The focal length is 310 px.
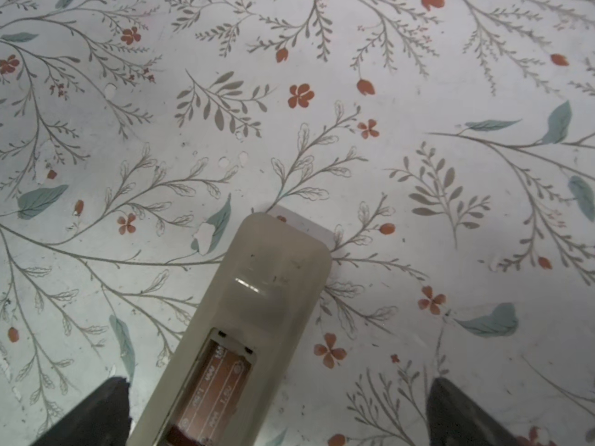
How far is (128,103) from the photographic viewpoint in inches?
7.54

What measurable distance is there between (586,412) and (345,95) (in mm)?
183

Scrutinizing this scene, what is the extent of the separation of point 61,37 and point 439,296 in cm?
28.9

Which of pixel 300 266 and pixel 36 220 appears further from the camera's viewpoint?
pixel 36 220

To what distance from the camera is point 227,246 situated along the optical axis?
0.545 feet

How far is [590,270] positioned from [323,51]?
0.18m

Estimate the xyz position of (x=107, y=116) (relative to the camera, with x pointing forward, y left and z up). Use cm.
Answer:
(18.9, 12.2, 6.4)

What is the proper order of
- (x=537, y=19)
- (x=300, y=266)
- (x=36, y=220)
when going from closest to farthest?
(x=300, y=266), (x=36, y=220), (x=537, y=19)

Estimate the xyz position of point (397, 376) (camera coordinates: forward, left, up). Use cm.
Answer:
(14.8, -4.6, -6.7)

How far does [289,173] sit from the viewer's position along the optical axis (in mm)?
176

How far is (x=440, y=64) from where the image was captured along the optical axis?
190 millimetres

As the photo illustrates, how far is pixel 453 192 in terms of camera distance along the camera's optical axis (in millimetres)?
169

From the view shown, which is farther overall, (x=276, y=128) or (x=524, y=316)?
(x=276, y=128)

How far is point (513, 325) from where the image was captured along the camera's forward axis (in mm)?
152

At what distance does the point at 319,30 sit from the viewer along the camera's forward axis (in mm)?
200

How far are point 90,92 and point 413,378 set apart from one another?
0.25 meters

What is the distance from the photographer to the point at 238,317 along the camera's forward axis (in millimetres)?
138
